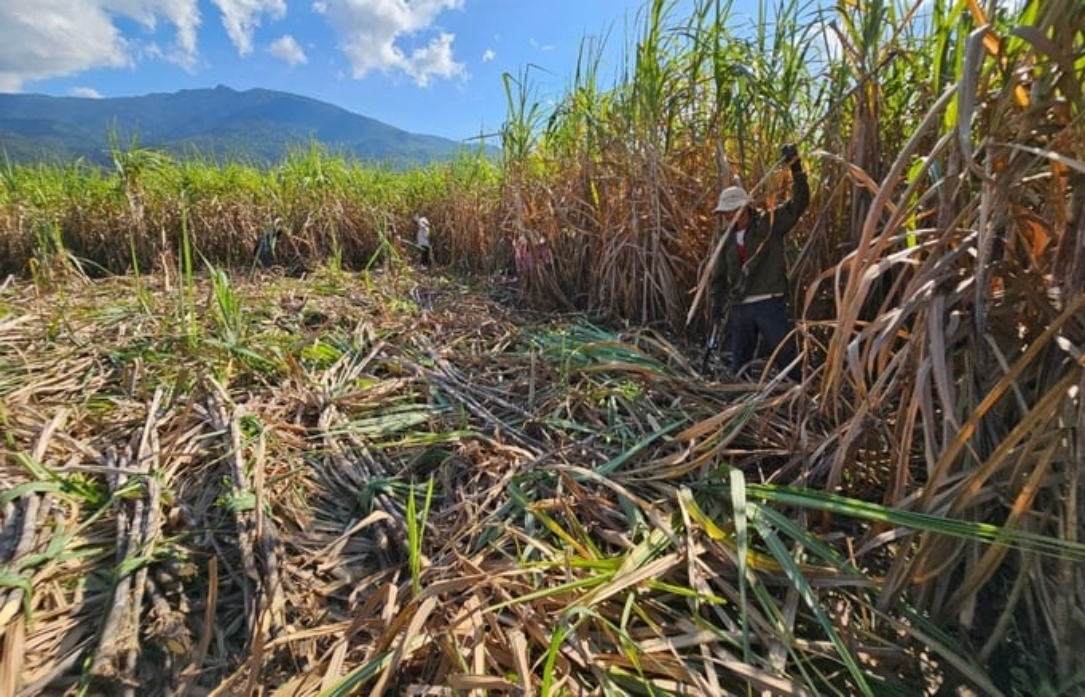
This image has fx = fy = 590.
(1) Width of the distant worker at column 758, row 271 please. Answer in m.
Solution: 0.44 metres
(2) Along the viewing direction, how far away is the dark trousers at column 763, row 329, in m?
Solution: 3.68 metres
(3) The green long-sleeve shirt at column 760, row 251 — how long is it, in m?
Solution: 0.97 metres
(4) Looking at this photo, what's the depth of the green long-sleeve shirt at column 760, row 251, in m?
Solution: 3.59 metres
